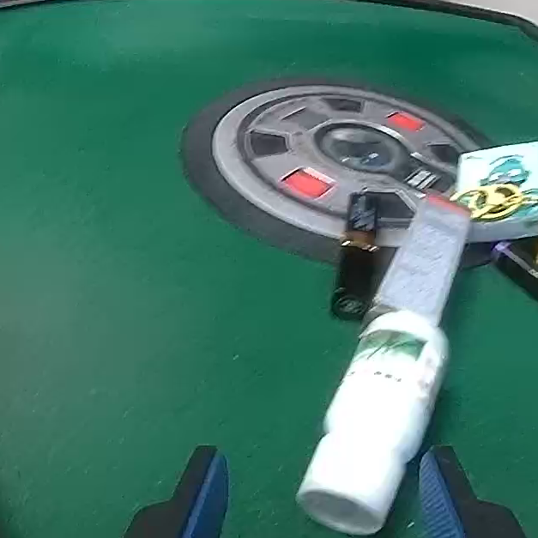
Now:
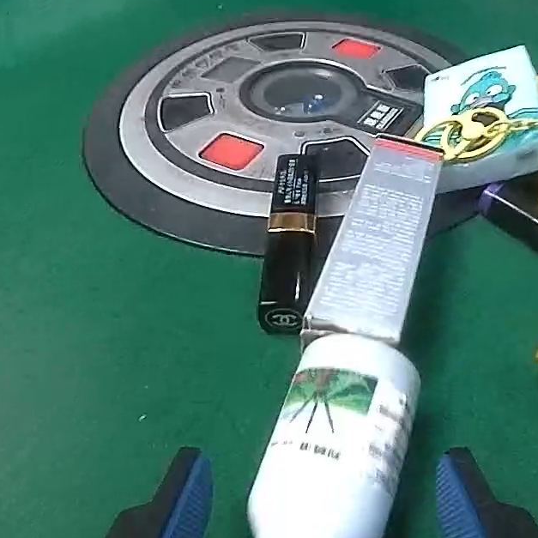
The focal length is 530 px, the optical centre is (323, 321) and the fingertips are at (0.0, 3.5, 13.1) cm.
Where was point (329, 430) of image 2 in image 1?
[395, 365]
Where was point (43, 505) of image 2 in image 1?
[137, 417]
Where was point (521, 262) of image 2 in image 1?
[519, 300]
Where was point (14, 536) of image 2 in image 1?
[108, 435]
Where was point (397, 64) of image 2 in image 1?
[437, 141]
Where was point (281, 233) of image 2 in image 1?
[352, 247]
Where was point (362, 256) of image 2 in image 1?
[415, 268]
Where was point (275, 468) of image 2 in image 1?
[353, 388]
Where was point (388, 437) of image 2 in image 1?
[430, 380]
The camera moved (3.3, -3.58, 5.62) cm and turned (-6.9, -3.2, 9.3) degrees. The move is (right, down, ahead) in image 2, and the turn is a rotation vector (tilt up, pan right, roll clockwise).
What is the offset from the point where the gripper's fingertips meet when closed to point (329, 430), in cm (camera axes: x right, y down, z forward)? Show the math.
Match in image 1: (395, 365)
Lens distortion: small
Without the rotation = (395, 365) rotated by (6.9, 3.2, -9.3) degrees = (426, 287)
Parallax in y = 287 - 430 = -143 px
Pixels from centre = 287 - 321 = -34 px
Depth = (focal length × move down - pixels from centre × move ahead) / parallax = (530 × (-3.58) - (-34) × 5.62) / (-143) = (-1897.4 - (-191.08)) / (-143) = -1706.32 / (-143) = 11.9 cm
Right of the camera = (x - centre x) × depth / focal length = (329 - 323) × 11.9 / 530 = 0.1 cm
Down from the camera = (y - centre y) × depth / focal length = (430 - 321) × 11.9 / 530 = 2.4 cm
From the fingertips = (right, down, depth) - fingertips = (0.1, 2.4, 11.9) - (0.0, 3.5, 13.1) = (0.1, -1.1, -1.2) cm
Is that point where the fingertips would close? maybe
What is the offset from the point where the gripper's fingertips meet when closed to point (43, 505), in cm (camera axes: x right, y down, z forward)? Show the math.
Match in image 1: (137, 417)
Lens distortion: too large to triangulate
Depth by eye ≈ 14.0 cm
Right of the camera ≈ -8.7 cm
Down from the camera ≈ 5.7 cm
From the fingertips = (right, down, depth) - fingertips = (-8.7, 5.7, 14.0) - (0.0, 3.5, 13.1) = (-8.7, 2.2, 0.9) cm
Is that point where the fingertips would close? no
